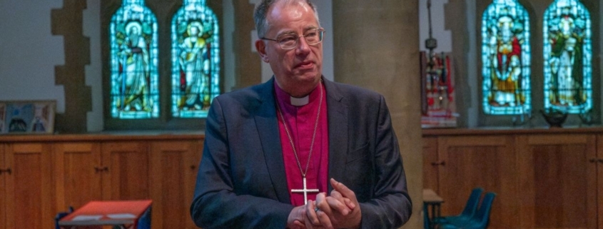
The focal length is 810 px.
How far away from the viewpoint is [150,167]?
7.35 meters

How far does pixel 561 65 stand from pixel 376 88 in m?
3.94

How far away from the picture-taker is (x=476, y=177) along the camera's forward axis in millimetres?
7328

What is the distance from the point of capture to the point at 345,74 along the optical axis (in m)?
5.21

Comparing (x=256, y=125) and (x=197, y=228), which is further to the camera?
(x=197, y=228)

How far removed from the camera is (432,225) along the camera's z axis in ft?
20.5

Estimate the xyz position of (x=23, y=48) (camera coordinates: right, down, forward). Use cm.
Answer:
(-270, -64, 789)

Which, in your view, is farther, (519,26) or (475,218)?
(519,26)

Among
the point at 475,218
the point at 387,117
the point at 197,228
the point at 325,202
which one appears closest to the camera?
the point at 325,202

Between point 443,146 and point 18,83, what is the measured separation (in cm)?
410

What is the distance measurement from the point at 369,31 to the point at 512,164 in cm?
285

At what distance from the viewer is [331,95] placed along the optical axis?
219 cm

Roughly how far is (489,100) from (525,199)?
1.41 m

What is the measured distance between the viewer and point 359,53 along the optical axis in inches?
203

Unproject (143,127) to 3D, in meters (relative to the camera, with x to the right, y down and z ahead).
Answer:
(-1.63, 0.13, 8.38)

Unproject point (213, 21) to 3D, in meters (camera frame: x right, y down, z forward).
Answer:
(-0.90, -0.95, 8.36)

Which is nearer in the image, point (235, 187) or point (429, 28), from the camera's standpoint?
point (235, 187)

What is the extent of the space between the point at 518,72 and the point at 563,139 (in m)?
1.29

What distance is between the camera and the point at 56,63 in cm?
795

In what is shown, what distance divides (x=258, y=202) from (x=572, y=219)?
600 cm

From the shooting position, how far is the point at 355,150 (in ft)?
6.93

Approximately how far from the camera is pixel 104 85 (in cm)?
840

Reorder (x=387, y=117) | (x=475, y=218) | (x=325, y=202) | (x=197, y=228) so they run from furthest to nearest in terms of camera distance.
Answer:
(x=197, y=228) > (x=475, y=218) > (x=387, y=117) > (x=325, y=202)
